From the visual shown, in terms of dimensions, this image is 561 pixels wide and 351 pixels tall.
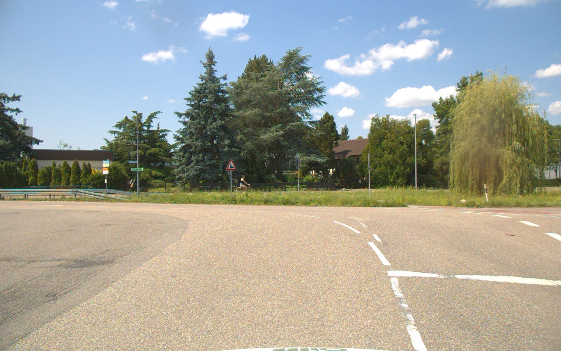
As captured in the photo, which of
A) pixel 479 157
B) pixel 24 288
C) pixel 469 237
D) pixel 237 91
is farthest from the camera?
pixel 237 91

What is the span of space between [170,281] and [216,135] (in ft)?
141

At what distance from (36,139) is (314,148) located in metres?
30.8

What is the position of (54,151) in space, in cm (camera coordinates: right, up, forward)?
(-2530, 217, 5184)

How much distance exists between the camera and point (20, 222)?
1580 centimetres

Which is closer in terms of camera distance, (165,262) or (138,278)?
(138,278)

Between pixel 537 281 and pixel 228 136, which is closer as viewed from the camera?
pixel 537 281

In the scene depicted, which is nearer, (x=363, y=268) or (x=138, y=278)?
(x=138, y=278)

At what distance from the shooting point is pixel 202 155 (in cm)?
4899

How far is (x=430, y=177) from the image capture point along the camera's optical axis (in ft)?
194

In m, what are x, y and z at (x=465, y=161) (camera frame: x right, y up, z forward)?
(13.91, 0.81, 36.34)

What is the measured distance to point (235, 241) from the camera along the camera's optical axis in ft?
34.7

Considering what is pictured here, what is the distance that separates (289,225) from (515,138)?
89.6ft

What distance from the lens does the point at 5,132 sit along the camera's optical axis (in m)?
48.3

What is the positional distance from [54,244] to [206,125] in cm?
3932

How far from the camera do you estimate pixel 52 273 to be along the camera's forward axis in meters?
7.41

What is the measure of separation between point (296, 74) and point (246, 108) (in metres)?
7.51

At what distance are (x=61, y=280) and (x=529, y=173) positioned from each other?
36.2 meters

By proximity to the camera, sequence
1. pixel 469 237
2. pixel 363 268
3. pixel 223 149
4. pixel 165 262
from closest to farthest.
pixel 363 268, pixel 165 262, pixel 469 237, pixel 223 149

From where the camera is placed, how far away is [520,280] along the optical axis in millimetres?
6866

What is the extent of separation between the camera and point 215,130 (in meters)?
48.3

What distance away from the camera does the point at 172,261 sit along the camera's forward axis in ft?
26.9

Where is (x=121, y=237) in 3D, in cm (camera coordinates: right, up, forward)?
(-389, -147, 1120)
